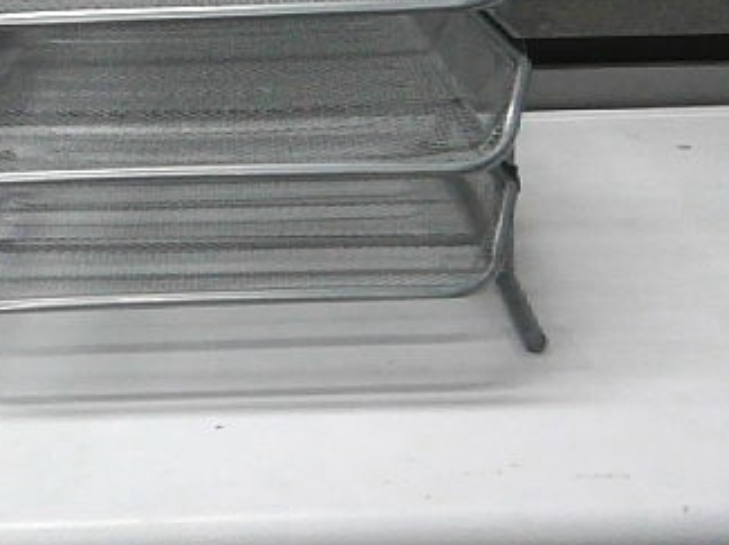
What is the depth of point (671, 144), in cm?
76.3
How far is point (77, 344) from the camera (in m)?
0.516
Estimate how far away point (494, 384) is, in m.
0.472
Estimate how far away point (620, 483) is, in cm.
40.8
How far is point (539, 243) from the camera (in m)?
0.609
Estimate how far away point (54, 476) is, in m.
0.417
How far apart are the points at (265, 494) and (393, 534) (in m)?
0.049
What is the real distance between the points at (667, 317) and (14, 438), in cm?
30.9
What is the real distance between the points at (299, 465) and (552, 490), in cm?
9.4
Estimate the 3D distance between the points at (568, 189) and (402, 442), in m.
0.309
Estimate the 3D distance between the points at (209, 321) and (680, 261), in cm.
25.6
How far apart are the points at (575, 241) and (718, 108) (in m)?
0.305
